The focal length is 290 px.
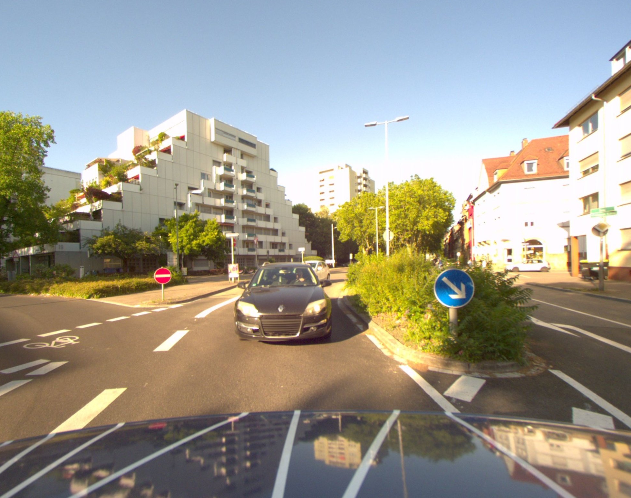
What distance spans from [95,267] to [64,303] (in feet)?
92.1

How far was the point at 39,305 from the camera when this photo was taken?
11.3 meters

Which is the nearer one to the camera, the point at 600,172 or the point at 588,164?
the point at 600,172

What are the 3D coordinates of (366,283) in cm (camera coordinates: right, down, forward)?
(127, 88, 754)

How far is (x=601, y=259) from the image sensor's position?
21.0 metres

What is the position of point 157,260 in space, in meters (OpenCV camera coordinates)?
(-23.14, 1.70, 41.10)

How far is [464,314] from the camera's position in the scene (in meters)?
4.50

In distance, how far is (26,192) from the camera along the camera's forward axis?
92.1 ft

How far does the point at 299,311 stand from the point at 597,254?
2553 centimetres

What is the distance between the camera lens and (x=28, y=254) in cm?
3829

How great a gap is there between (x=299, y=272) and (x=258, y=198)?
52.9 metres

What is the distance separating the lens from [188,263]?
44942 millimetres

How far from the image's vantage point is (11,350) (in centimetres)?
539

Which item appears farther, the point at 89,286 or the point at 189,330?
the point at 89,286

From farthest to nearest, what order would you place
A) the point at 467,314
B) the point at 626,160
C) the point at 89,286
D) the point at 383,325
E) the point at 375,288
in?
1. the point at 626,160
2. the point at 89,286
3. the point at 375,288
4. the point at 383,325
5. the point at 467,314

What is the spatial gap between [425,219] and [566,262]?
17198mm

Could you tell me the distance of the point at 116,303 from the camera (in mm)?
11321

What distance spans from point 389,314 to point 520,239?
1600 inches

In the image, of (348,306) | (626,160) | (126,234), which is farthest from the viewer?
(126,234)

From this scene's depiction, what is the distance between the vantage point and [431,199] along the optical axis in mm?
44422

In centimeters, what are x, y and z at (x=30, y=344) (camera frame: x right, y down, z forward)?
(-602, 202, 571)

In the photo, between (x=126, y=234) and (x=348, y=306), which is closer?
(x=348, y=306)

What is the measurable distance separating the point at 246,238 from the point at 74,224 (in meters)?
25.5
